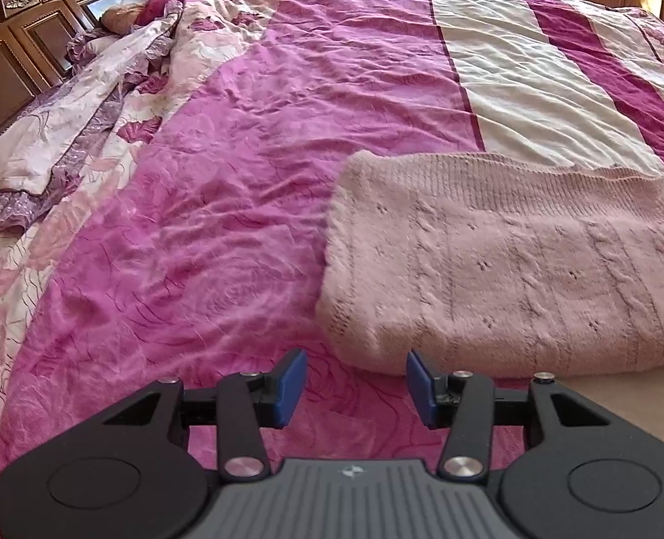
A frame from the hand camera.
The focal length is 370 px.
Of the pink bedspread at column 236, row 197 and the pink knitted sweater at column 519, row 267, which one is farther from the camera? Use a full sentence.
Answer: Out of the pink knitted sweater at column 519, row 267 and the pink bedspread at column 236, row 197, the one further from the camera is the pink bedspread.
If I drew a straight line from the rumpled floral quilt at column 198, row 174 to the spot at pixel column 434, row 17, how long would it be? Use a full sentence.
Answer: Between the rumpled floral quilt at column 198, row 174 and the spot at pixel column 434, row 17, the distance is 72.6 cm.
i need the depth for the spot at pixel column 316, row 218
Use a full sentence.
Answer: The range from the camera to the spot at pixel column 316, row 218 is 31.1 cm.
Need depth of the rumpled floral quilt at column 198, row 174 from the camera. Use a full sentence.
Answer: Seen from the camera, the rumpled floral quilt at column 198, row 174 lies at a depth of 39.3 cm.
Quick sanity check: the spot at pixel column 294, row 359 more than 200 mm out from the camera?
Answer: No
